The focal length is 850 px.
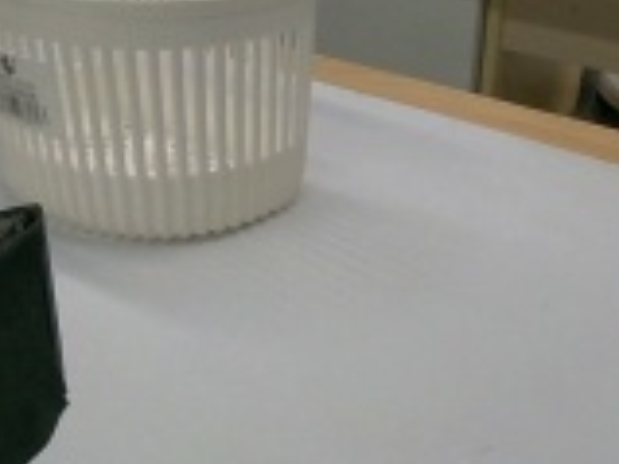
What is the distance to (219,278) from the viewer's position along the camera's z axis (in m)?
0.323

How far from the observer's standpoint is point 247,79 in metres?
0.321

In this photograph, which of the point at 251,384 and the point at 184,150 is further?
the point at 184,150

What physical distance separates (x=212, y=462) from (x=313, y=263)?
4.27 inches

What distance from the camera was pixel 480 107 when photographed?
545mm

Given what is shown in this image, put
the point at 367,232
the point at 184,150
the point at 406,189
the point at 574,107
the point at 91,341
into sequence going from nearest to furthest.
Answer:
the point at 91,341
the point at 184,150
the point at 367,232
the point at 406,189
the point at 574,107

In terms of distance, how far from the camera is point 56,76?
0.310 meters

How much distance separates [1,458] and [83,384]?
0.194 m

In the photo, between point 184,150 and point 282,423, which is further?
point 184,150

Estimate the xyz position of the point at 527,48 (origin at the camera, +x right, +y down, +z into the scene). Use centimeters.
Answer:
(40.5, -33.9, 152.5)

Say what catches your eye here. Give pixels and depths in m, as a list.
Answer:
- basket [142,79]: 0.307 m

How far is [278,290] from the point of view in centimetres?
31.6

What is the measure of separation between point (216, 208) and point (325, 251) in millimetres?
47

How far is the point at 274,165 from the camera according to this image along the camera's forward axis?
1.157 feet

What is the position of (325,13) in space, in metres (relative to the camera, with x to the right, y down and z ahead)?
(0.034, -0.440, 1.688)

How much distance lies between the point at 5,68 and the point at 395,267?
0.546 feet

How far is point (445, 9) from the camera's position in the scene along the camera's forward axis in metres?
1.544

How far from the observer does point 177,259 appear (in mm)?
336
